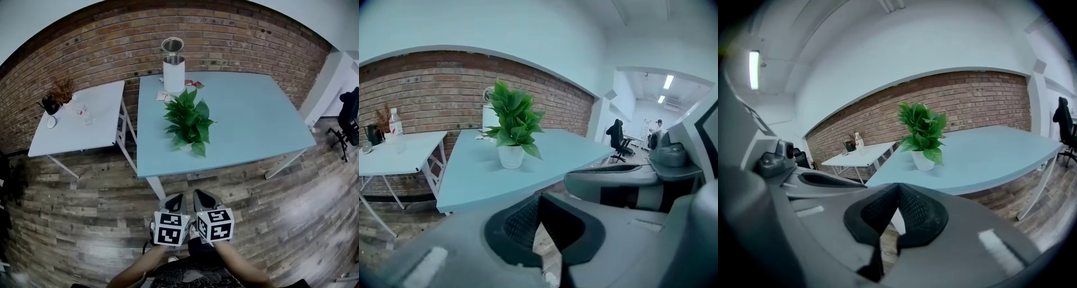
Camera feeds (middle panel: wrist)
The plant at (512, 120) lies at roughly 11.3 inches from the camera.
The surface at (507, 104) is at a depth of 10.9 inches.
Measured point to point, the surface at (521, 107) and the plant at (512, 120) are 1.9 inches apart.
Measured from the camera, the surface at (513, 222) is 2.4 inches away.
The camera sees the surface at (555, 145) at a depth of 25.7 inches.
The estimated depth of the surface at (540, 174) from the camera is 13.0 inches.
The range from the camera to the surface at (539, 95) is 41.2 inches.
